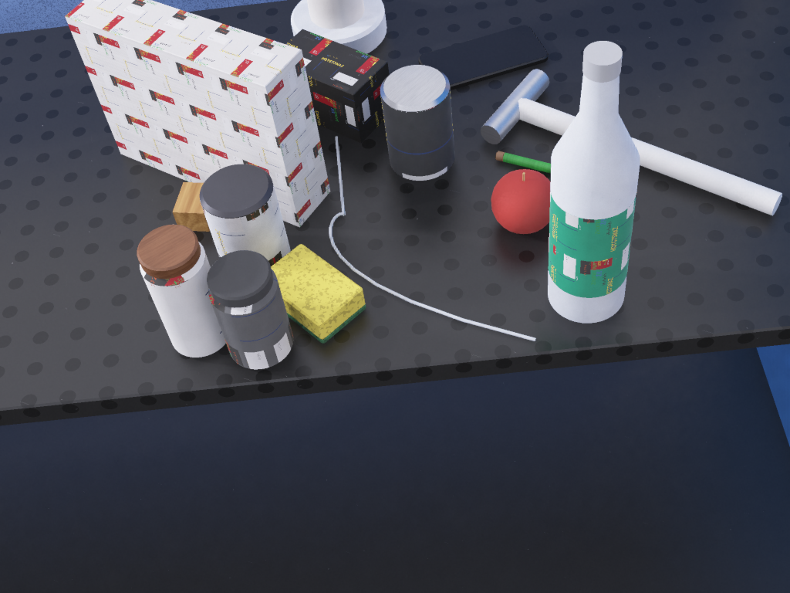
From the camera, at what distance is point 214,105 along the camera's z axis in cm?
107.6

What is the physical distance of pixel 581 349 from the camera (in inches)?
40.42

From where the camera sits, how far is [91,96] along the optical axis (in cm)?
133.6

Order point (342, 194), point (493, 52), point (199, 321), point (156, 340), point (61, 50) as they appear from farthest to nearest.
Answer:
1. point (61, 50)
2. point (493, 52)
3. point (342, 194)
4. point (156, 340)
5. point (199, 321)

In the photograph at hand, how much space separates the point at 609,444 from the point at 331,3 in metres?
0.844

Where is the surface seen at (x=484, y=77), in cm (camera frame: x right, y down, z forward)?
(10.7, -26.3, 127.8)

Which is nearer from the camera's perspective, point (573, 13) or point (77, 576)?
point (573, 13)

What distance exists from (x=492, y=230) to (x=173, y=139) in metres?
0.364

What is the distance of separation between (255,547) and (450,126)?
81.7 centimetres

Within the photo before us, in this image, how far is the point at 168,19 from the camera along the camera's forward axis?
108.6 centimetres

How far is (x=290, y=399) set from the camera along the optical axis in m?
1.828

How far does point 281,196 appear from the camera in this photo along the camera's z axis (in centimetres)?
113.3

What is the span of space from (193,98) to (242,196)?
0.419ft

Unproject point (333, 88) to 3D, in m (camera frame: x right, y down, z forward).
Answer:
(-0.069, -0.233, 1.191)

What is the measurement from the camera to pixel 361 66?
3.958 feet

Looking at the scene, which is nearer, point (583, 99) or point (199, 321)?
point (583, 99)

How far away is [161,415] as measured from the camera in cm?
183.3
